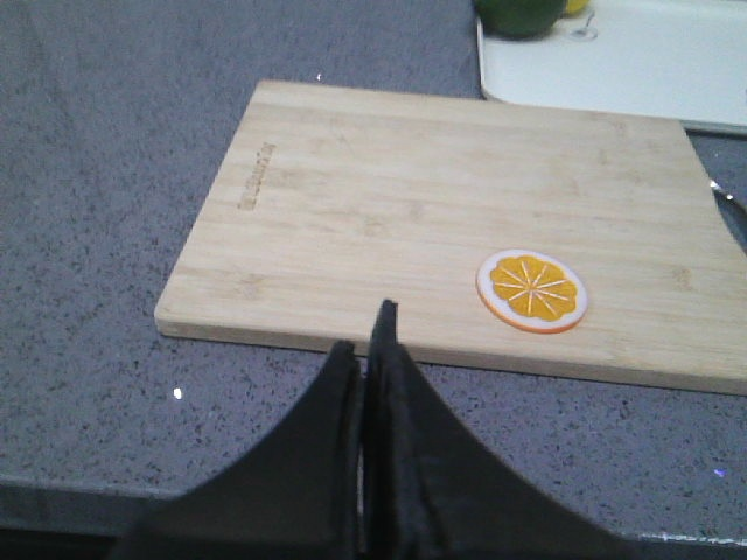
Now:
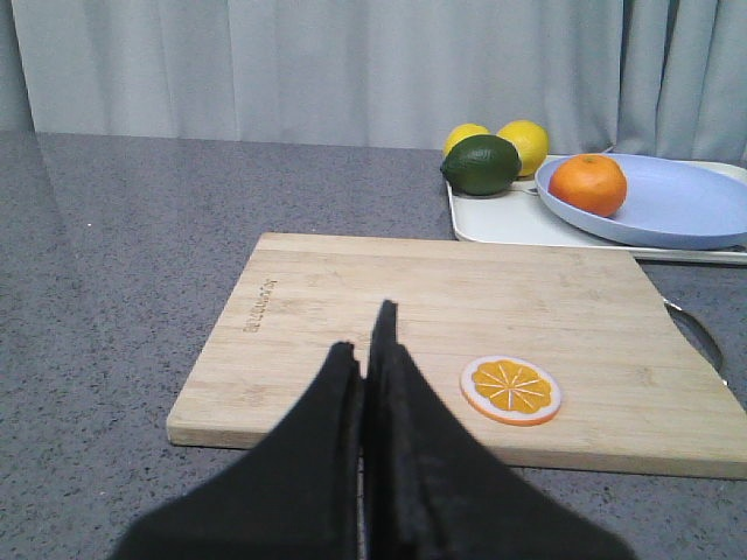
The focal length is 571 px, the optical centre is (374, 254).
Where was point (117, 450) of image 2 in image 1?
[104, 340]
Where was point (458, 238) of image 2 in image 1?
[485, 96]
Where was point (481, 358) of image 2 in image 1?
[501, 252]
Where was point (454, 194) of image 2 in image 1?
[485, 35]
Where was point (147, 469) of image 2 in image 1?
[136, 363]
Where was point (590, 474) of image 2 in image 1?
[607, 386]
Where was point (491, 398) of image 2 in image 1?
[510, 301]
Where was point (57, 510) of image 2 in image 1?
[42, 406]
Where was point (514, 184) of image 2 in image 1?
[556, 24]
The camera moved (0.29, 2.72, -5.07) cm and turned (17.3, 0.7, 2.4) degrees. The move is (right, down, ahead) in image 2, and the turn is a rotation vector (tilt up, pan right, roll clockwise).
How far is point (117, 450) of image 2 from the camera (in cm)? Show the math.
In image 1: (104, 340)
Lens distortion: small
With the camera's turn undone = (104, 340) rotated by (-17.3, -0.7, -2.4) degrees = (75, 545)
Parallax in y = 545 - 450 = 95 px
Pixels from centre = 545 - 254 = 291 px
Depth = (focal length * move down - pixels from centre * move ahead) / parallax = (571 * 2.72 - 291 * (-5.07)) / 95 = (1553.12 - (-1475.37)) / 95 = 3028.49 / 95 = 31.9 cm
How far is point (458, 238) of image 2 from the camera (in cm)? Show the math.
In image 1: (485, 96)
Lens distortion: small
With the camera's turn undone = (485, 96) rotated by (-17.3, -0.7, -2.4) degrees = (471, 268)
Parallax in y = 268 - 238 = 30 px
Pixels from centre = 268 - 254 = 14 px
Depth = (focal length * move down - pixels from centre * move ahead) / parallax = (571 * 2.72 - 14 * (-5.07)) / 30 = (1553.12 - (-70.98)) / 30 = 1624.1 / 30 = 54.1 cm
